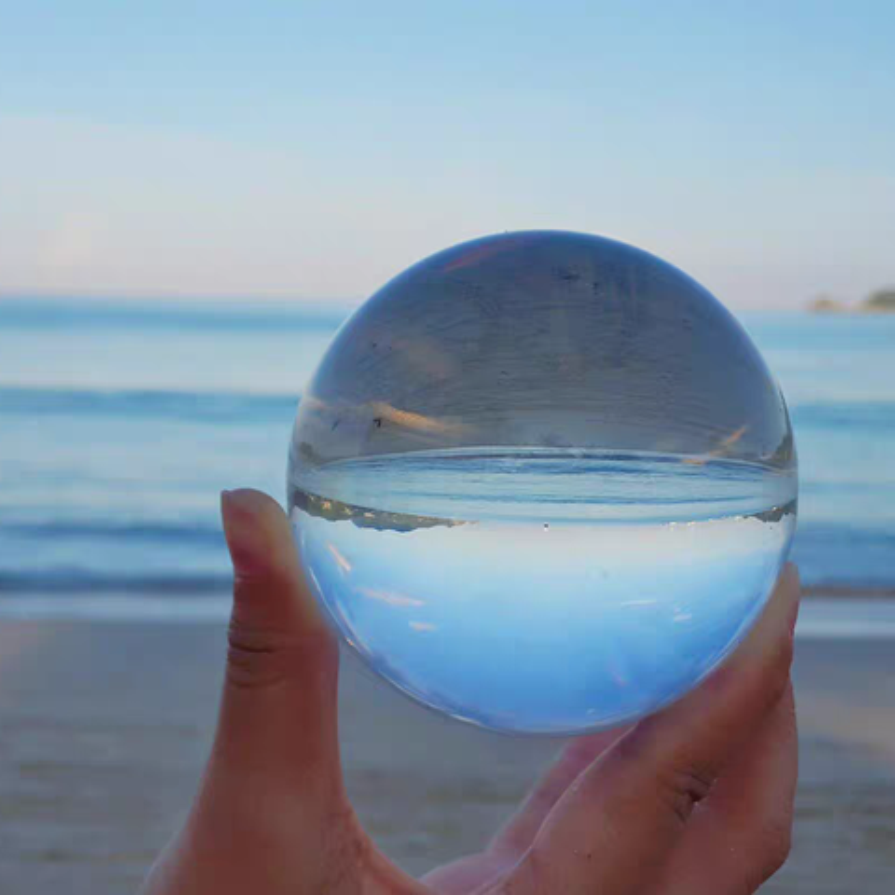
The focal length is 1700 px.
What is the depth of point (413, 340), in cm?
30.3
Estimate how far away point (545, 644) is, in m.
0.30
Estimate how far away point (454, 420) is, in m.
0.30
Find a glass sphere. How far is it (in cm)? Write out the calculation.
Location: (543, 481)
Edge pixels: (297, 429), (789, 537)
Span in pixels = sqrt((789 - 297)**2 + (537 - 429)**2) = 504 px
Real span ~ 8.9 cm
Distance = focal length * real span / span in pixels = 1700 * 8.9 / 504 = 30.0 cm
